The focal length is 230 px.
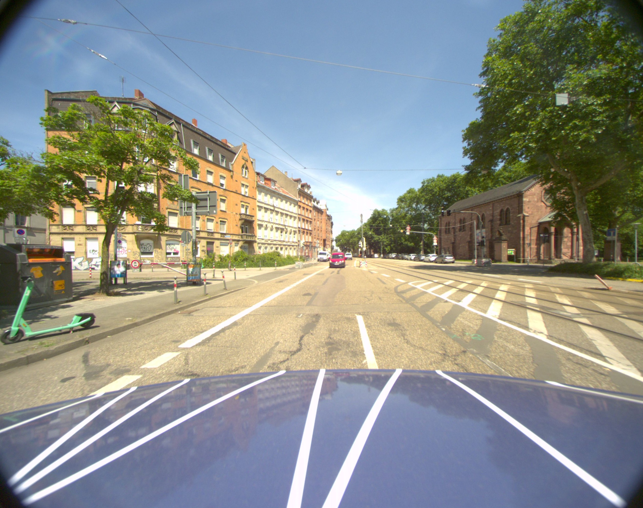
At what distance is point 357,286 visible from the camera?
10.6m

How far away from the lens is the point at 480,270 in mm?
17610

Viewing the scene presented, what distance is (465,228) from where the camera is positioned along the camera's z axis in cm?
4175

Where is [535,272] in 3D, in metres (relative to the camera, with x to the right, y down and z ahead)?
(15.47, 1.17, 16.39)

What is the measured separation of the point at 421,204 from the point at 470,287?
6092 cm

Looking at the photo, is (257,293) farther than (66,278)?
Yes

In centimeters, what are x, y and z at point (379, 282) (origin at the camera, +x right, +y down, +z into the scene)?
(291, 131, 1154)

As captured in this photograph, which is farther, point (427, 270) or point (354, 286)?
point (427, 270)

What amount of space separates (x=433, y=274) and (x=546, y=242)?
27.8m

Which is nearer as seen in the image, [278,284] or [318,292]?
[318,292]

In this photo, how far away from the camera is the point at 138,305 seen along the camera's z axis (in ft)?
24.3

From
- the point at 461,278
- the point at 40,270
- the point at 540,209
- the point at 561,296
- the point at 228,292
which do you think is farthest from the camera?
the point at 540,209

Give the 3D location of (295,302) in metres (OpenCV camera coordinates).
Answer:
(-0.97, 1.67, 8.11)

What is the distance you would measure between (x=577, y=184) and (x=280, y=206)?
140 ft

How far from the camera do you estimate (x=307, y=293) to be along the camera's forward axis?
9853mm

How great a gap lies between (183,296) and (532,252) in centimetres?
4024

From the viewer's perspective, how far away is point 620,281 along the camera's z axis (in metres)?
12.0

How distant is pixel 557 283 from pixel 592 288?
146 centimetres

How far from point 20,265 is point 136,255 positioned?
22.8 metres

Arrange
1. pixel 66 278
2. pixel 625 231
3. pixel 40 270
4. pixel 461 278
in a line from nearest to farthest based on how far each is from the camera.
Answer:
1. pixel 40 270
2. pixel 66 278
3. pixel 461 278
4. pixel 625 231

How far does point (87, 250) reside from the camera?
24515 mm

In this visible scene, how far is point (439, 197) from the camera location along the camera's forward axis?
56794mm

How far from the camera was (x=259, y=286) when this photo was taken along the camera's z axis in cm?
1245
